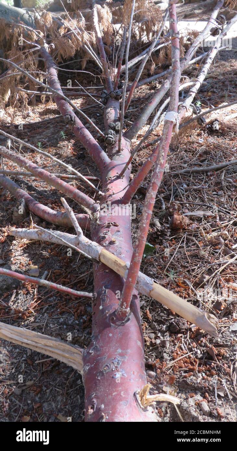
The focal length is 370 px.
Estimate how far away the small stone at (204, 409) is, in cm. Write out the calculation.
Edge pixels: (200, 401), (208, 415)
Actual span ≈ 3.0 cm
Apparent span = √((208 - 200)² + (415 - 401)²) = 16 px
Distance from the camera = focal length · actual span / apparent span = 370 · 3.0 / 16 = 69.4 cm
